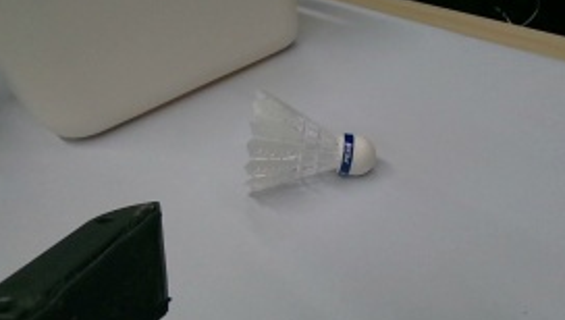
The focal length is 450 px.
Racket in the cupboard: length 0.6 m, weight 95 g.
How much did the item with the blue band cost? Can't tell from the photo
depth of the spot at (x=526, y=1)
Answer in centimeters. 146.6 centimetres
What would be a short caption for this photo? A shuttlecock on a pale surface
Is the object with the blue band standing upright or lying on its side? Lying on its side
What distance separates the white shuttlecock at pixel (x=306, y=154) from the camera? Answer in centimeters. 27.4 centimetres
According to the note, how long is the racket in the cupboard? The racket in the cupboard is 0.6 m long.
